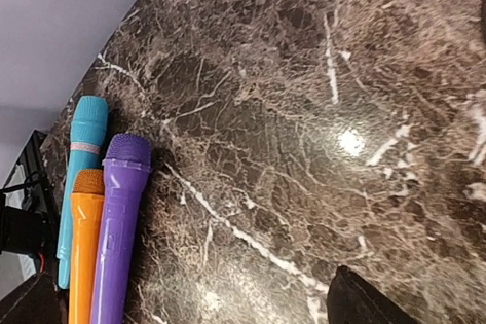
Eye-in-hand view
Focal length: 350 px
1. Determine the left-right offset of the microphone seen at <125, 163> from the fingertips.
left 64 mm
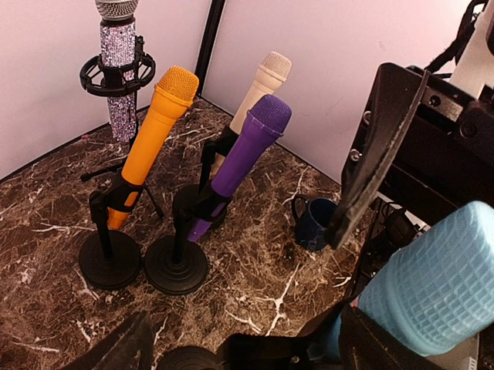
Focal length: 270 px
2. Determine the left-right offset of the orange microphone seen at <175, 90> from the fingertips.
left 73 mm
